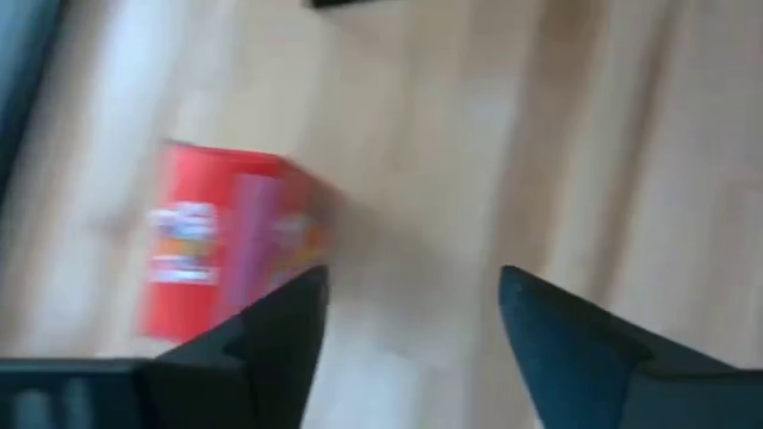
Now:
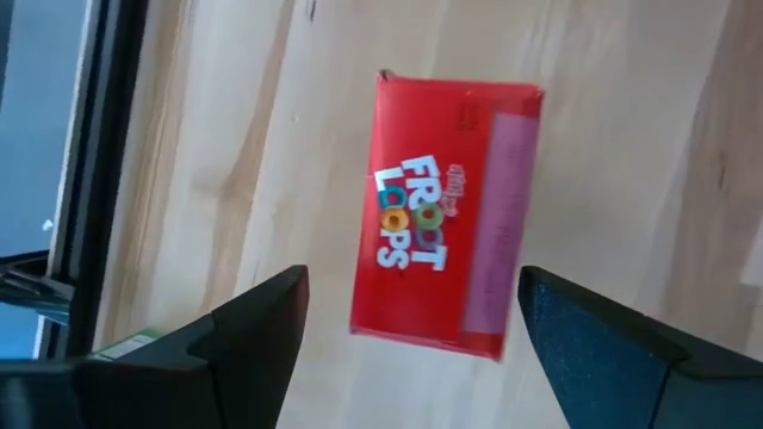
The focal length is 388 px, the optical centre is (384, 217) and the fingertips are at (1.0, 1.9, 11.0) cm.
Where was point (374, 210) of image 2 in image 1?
[159, 240]
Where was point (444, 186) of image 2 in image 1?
[219, 223]
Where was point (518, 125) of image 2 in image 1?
[260, 183]
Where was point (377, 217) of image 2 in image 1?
[160, 245]
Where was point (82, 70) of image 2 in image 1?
out of view
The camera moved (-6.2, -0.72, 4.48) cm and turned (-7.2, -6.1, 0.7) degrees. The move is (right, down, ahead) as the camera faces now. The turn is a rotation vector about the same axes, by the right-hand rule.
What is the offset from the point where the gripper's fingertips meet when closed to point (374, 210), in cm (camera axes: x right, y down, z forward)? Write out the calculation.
Same point in image 1: (159, 240)
Lens distortion: small
Without the rotation = (159, 240) rotated by (7.2, 6.1, -0.7) degrees = (211, 194)
Shift in x = 211 - 374 = -163 px
Pixels from centre = 211 - 384 = -173 px
Depth = (focal length * move right - pixels from centre * move ahead) / shift = (388 * (-6.2) - (-173) * 4.48) / (-163) = (-2405.6 - (-775.04)) / (-163) = -1630.56 / (-163) = 10.0 cm
Right of the camera = (x - centre x) * depth / focal length = (374 - 384) * 10.0 / 388 = -0.3 cm
Down from the camera = (y - centre y) * depth / focal length = (210 - 217) * 10.0 / 388 = -0.2 cm
Offset = (right, down, depth) - fingertips = (-0.3, -0.2, 10.0) - (1.0, 1.9, 11.0) = (-1.3, -2.1, -1.0) cm
If I closed now, would that point be between the fingertips? no
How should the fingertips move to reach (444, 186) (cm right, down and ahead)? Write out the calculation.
Same point in image 1: (219, 223)
Lens distortion: small
Without the rotation = (219, 223) rotated by (7.2, 6.1, -0.7) degrees = (265, 176)
Shift in x = 265 - 444 = -179 px
Pixels from centre = 265 - 384 = -119 px
Depth = (focal length * move right - pixels from centre * move ahead) / shift = (388 * (-6.2) - (-119) * 4.48) / (-179) = (-2405.6 - (-533.12)) / (-179) = -1872.48 / (-179) = 10.5 cm
Right of the camera = (x - centre x) * depth / focal length = (444 - 384) * 10.5 / 388 = 1.6 cm
Down from the camera = (y - centre y) * depth / focal length = (186 - 217) * 10.5 / 388 = -0.8 cm
Offset = (right, down, depth) - fingertips = (1.6, -0.8, 10.5) - (1.0, 1.9, 11.0) = (0.6, -2.7, -0.5) cm
If I closed now, would that point be between the fingertips? no
